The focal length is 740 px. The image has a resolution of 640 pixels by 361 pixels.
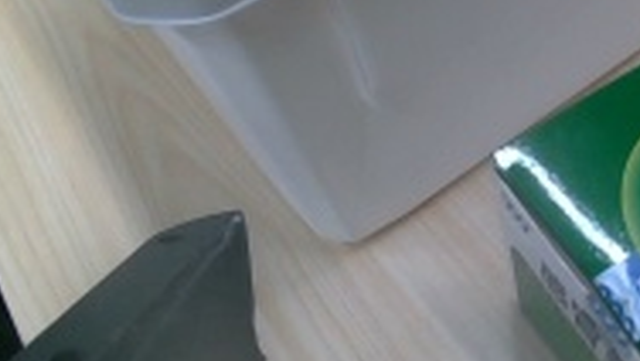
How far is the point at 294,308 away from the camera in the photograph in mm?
241

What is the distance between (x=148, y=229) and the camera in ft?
0.906

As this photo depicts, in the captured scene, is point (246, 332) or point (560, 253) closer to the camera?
point (246, 332)

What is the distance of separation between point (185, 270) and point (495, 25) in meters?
0.138

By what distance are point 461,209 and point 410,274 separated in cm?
2.8

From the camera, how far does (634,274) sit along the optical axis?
0.446 feet

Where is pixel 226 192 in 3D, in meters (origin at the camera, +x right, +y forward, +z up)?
(-0.032, 0.276, -0.004)

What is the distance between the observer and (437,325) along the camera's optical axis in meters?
0.223

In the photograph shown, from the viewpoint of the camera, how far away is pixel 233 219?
0.320ft

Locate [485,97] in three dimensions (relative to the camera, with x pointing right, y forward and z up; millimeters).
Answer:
(50, 219, 25)

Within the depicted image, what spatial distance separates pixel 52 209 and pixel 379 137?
14.5 centimetres

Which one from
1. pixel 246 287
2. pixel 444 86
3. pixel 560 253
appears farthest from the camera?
pixel 444 86

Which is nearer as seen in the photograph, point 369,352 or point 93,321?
point 93,321

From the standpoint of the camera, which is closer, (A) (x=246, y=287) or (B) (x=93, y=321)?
(B) (x=93, y=321)

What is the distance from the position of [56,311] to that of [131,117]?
0.268 feet

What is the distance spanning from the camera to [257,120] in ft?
0.613

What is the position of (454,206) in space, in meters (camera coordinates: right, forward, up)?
(0.045, 0.245, -0.009)

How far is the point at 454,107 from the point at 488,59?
0.017 m

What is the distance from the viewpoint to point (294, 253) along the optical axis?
0.252m

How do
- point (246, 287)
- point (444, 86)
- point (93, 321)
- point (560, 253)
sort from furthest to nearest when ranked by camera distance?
point (444, 86) → point (560, 253) → point (246, 287) → point (93, 321)

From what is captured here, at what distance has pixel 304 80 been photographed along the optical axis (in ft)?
0.578

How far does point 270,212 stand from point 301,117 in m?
0.085

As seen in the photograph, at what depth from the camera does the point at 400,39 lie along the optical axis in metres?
0.181
